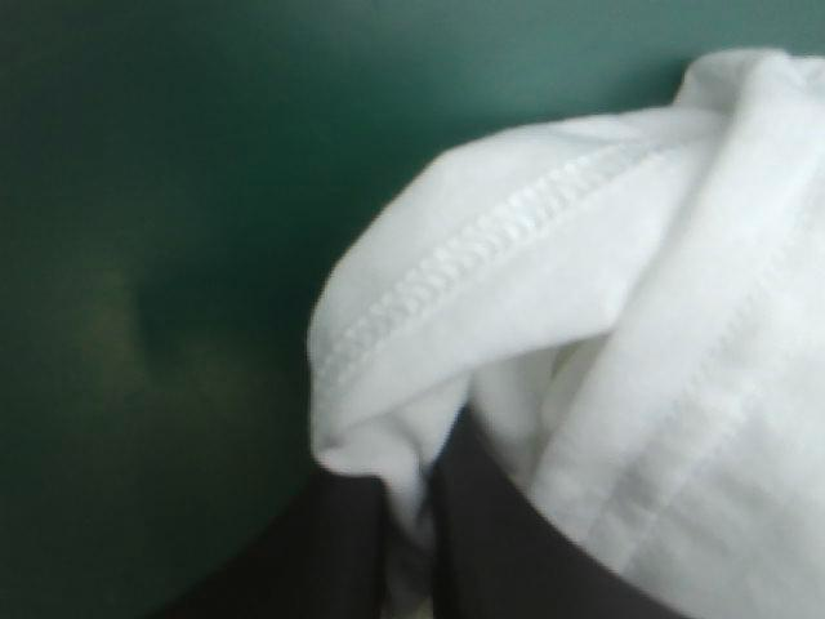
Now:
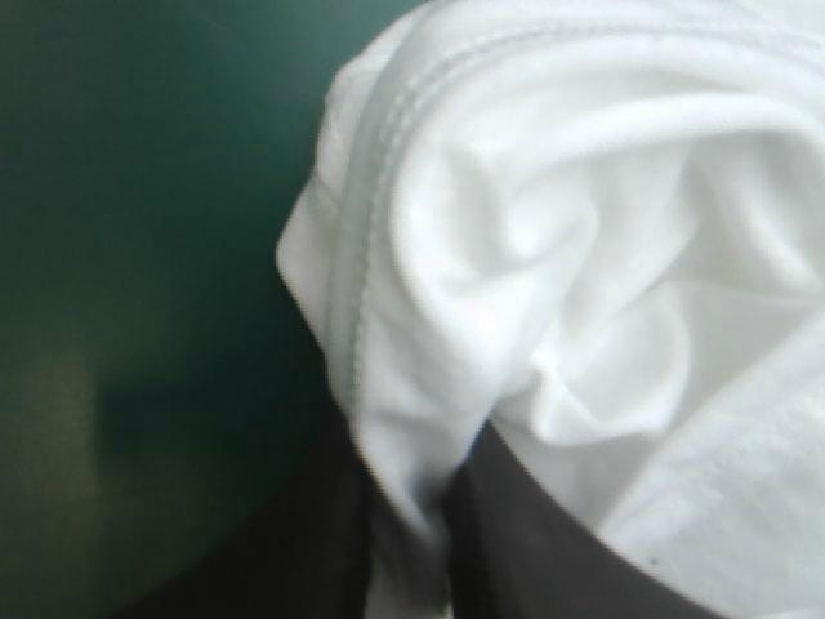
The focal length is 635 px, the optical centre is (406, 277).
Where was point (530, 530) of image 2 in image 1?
on the gripper
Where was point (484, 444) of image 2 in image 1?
on the gripper
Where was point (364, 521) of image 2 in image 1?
on the gripper
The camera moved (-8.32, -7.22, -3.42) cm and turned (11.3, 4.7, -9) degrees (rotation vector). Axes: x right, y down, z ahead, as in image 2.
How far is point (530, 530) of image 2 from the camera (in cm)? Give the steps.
Match in image 1: it moves with the camera, so can't triangulate
Depth ≈ 7.5 cm
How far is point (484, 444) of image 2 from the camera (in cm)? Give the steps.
Match in image 1: it moves with the camera, so can't triangulate
Depth ≈ 9.7 cm
